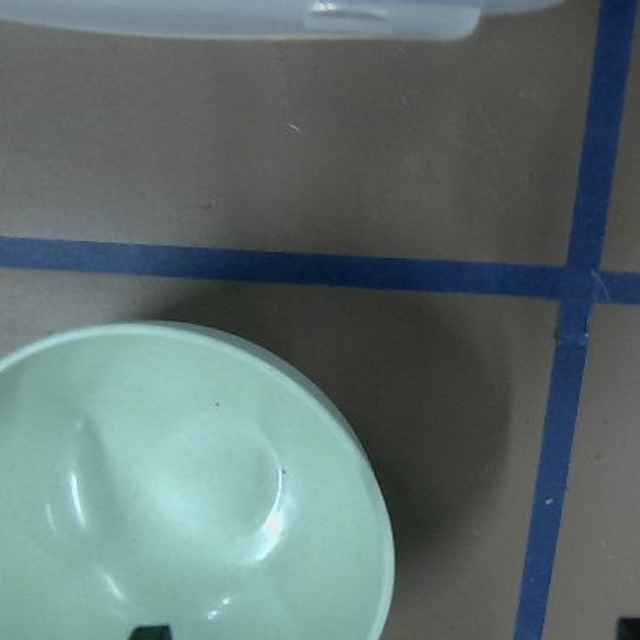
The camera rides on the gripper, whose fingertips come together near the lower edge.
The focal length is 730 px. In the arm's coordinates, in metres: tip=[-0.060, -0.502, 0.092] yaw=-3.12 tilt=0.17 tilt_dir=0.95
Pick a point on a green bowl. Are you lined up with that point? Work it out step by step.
Green bowl: at (130, 476)
Spot straight below the gripper: (393, 561)
Gap right in the picture: about -0.092 m
Gap up in the picture: about 0.002 m
Picture right, in the arm's axes = (cos(yaw), sin(yaw)) = (cos(-3.12), sin(-3.12)) = (-1.000, -0.022)
Picture up, in the arm's axes = (-sin(yaw), cos(yaw)) = (0.022, -1.000)
Move = gap right * picture right + gap up * picture up = -0.092 * (-1.000, -0.022) + 0.002 * (0.022, -1.000) = (0.092, 0.000) m
Target = tip + move = (-0.060, -0.502) + (0.092, 0.000) = (0.032, -0.502) m
Length of the move = sqrt(0.092^2 + 0.000^2) = 0.092 m
Lined up (within 0.02 m)? 0.092 >= 0.02, so no
